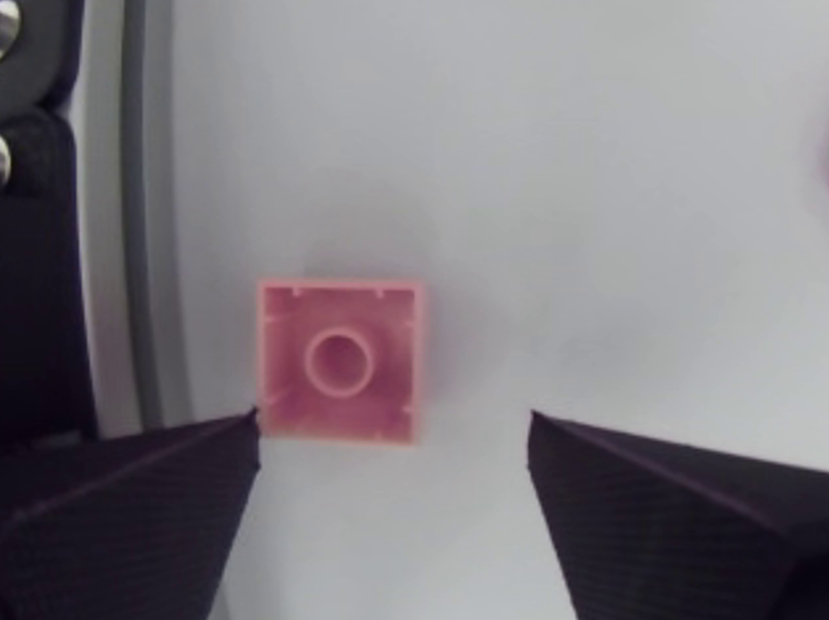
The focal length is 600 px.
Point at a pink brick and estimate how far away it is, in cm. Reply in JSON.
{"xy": [339, 325], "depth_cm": 11.4}
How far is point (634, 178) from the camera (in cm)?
12.5
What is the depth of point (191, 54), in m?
0.14
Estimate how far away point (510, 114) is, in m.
0.13
